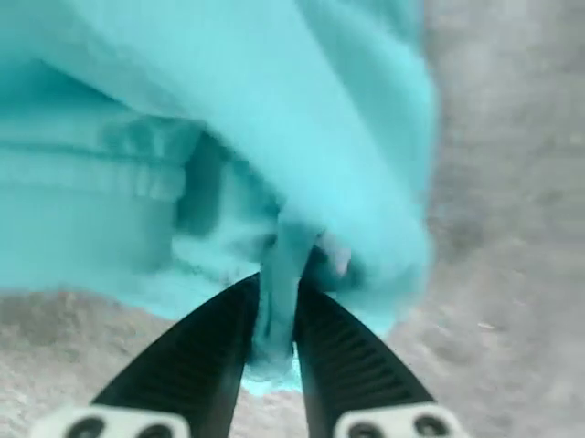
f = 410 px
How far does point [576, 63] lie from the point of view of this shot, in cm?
Approximately 10.9 centimetres.
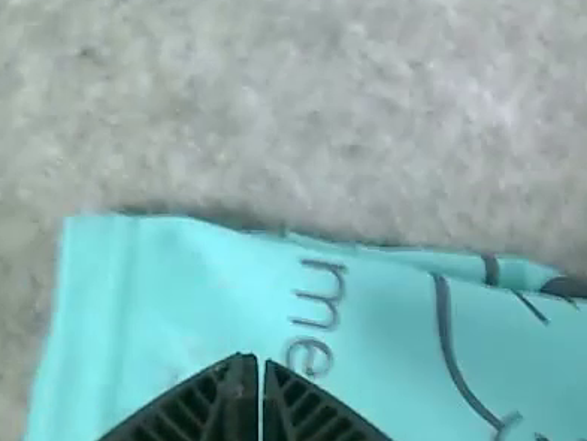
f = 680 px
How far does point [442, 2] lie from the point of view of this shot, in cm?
Approximately 20.9 centimetres.
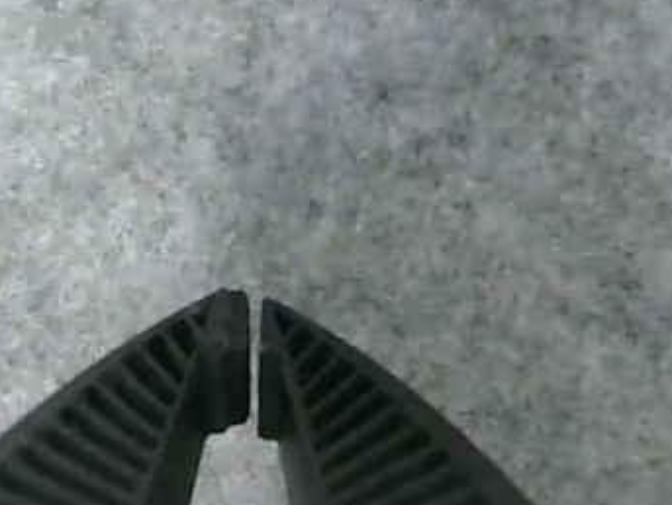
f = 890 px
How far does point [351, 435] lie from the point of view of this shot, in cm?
Approximately 9.9 centimetres.
